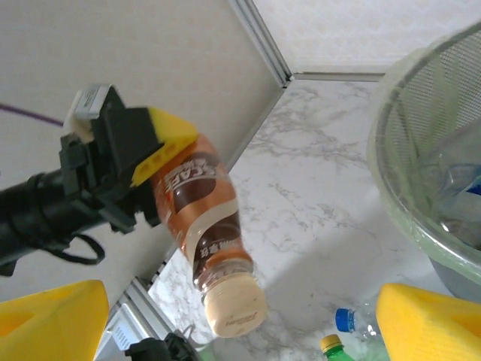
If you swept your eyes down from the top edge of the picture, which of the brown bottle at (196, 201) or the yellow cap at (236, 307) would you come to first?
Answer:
the brown bottle
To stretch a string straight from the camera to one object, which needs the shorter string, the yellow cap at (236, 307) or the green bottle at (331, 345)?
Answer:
the yellow cap
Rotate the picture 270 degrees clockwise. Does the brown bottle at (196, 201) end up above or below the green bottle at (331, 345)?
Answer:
below
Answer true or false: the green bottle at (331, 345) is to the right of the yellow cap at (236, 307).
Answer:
true
